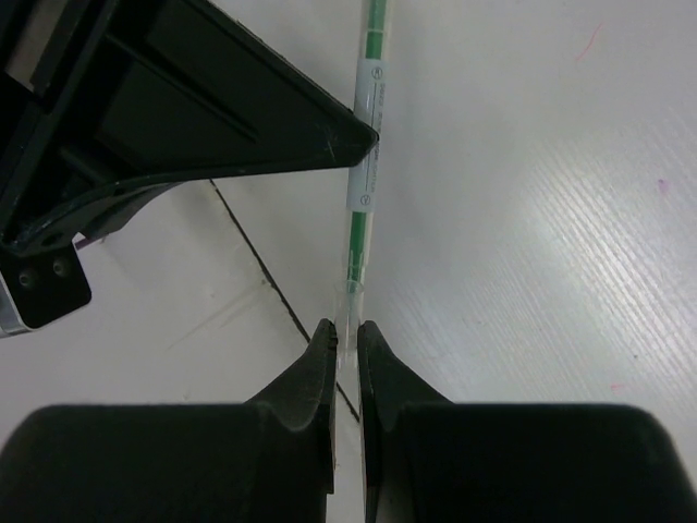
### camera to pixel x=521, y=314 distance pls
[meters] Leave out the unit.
0.288

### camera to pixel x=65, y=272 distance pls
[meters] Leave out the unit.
0.189

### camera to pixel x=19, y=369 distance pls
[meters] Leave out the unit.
0.491

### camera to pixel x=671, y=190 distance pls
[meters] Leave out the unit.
0.246

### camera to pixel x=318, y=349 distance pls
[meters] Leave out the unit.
0.112

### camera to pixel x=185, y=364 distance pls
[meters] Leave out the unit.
0.397

